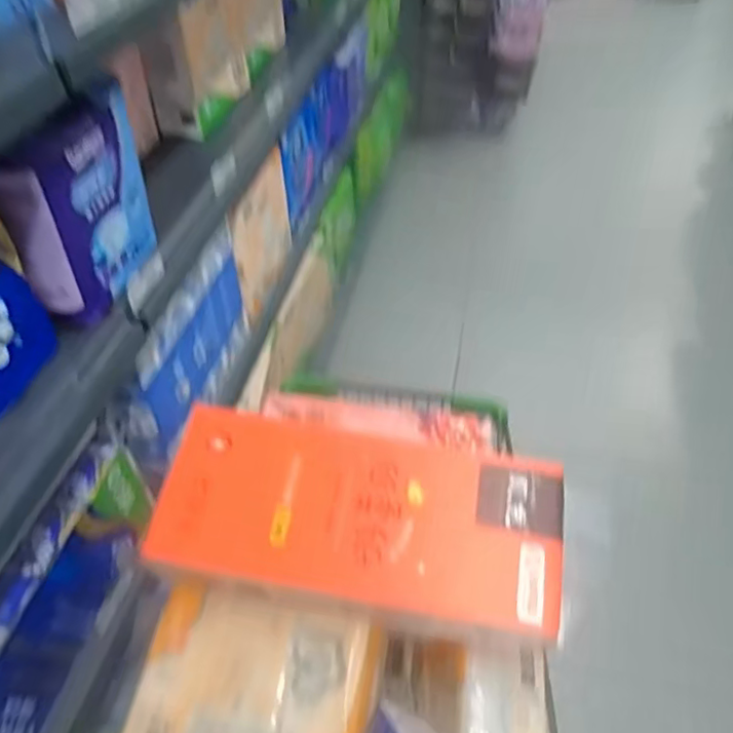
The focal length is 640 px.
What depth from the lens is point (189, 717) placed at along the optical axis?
560 millimetres

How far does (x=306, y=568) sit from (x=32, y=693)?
0.49m

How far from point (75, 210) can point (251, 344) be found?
66.1cm

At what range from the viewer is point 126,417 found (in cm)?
101.8

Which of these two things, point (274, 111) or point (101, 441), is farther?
point (274, 111)

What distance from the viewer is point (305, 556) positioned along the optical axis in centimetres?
57.6

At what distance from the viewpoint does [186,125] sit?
124.0 cm

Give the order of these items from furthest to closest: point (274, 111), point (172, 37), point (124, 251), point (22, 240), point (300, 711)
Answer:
1. point (274, 111)
2. point (172, 37)
3. point (124, 251)
4. point (22, 240)
5. point (300, 711)

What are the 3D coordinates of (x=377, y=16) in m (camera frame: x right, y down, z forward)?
(0.039, -1.253, 2.304)

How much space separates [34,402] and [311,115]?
47.16 inches

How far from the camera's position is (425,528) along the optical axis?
0.58 m

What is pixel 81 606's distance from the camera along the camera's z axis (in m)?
0.89

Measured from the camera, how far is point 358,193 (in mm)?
2477

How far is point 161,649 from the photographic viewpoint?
59.6 cm

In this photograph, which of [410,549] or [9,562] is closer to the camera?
[410,549]

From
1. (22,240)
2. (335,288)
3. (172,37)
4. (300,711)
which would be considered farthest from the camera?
(335,288)

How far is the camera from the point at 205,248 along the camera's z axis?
108.6 centimetres

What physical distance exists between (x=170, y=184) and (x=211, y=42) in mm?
277

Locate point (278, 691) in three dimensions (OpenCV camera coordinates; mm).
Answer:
(-78, 287, 568)

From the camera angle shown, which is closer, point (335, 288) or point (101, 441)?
point (101, 441)

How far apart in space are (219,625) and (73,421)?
319 mm

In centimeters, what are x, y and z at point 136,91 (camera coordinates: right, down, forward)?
(-42.0, -50.1, 117.2)

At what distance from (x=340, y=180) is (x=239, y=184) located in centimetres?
92.4
